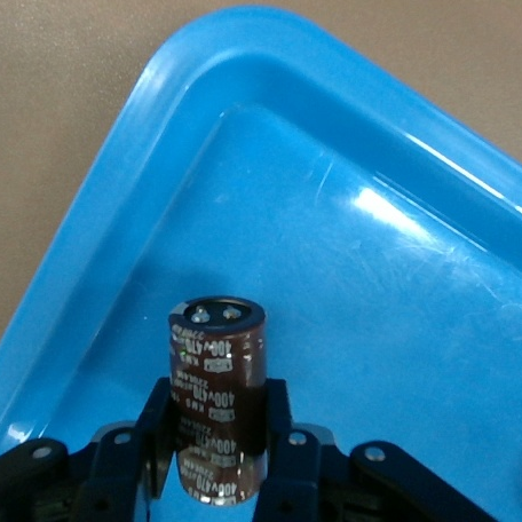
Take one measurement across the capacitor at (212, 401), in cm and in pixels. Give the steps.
True span ~ 2.8 cm
Edges: (174, 402), (265, 400)
Apparent span = sqrt((265 - 174)**2 + (402 - 400)**2) = 91 px
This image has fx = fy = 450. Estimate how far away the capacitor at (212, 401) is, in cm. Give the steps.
Distance from the camera = focal length * true span / apparent span = 450 * 2.8 / 91 = 13.8 cm
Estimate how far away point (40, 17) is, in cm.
15.3
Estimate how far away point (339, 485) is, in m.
0.107
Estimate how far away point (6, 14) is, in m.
0.152
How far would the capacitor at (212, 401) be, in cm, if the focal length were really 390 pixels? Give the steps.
Distance from the camera = focal length * true span / apparent span = 390 * 2.8 / 91 = 12.0 cm
